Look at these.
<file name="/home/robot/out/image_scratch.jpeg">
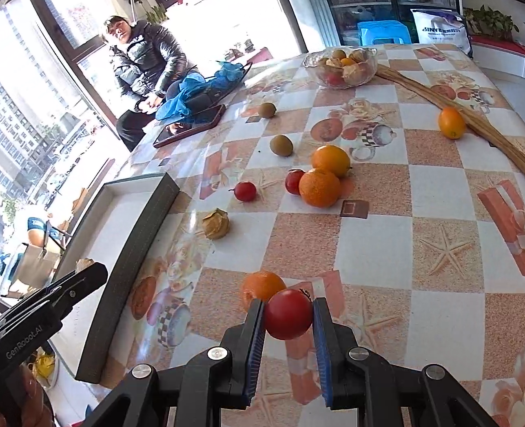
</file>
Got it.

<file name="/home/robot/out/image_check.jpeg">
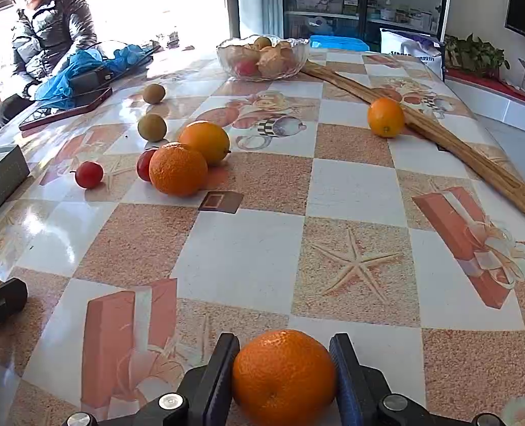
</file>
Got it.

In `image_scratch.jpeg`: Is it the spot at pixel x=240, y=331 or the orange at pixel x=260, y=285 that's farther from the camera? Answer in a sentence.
That's the orange at pixel x=260, y=285.
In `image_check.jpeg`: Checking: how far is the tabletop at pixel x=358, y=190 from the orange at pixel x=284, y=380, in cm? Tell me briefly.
About 14.6 centimeters, straight-line.
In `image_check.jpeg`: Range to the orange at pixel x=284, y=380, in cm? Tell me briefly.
Looks like 8.4 centimeters.
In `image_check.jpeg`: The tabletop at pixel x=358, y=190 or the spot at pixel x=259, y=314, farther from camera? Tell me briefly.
Looks like the tabletop at pixel x=358, y=190.
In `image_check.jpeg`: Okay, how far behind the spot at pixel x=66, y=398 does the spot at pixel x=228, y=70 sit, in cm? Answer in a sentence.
The spot at pixel x=228, y=70 sits 27.7 centimeters further back.
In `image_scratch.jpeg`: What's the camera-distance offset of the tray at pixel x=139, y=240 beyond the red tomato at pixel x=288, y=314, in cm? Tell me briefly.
Around 17.3 centimeters deeper.
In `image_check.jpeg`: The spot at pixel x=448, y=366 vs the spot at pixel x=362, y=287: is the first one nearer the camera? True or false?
True
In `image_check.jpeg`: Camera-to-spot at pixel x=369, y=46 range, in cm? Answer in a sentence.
It's 153.8 centimeters away.
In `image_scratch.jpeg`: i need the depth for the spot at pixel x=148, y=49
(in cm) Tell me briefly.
112.0 centimeters or so.
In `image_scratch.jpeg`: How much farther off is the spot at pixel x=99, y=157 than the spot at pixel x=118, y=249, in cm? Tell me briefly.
159.2 centimeters.
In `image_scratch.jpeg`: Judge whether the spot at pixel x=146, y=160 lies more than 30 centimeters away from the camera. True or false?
True
